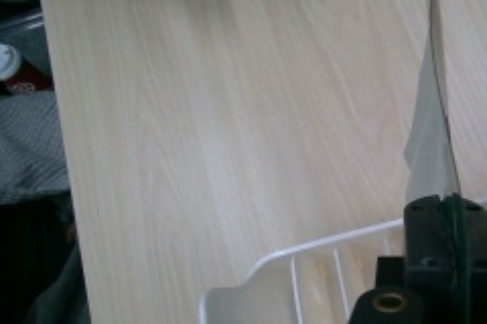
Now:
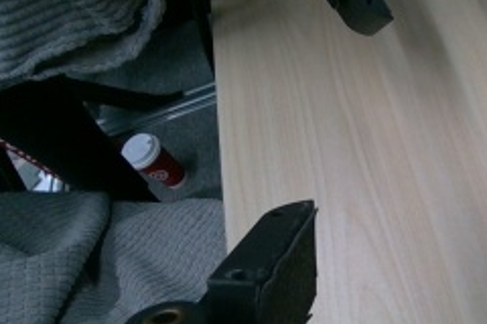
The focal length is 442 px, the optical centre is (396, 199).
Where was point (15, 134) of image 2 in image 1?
out of view
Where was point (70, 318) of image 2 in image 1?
out of view
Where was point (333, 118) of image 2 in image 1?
[130, 26]
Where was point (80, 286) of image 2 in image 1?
out of view
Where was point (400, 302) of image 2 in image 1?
[168, 135]
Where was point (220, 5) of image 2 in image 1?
out of view
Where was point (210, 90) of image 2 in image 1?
out of view
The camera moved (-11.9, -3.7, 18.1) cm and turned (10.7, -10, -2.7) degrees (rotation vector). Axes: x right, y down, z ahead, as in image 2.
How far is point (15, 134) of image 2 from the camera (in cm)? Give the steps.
Match in image 1: out of view, so can't triangulate
Depth by eye ≈ 39.4 cm
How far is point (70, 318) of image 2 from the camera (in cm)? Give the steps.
Match in image 1: out of view, so can't triangulate
Depth by eye ≈ 30.1 cm
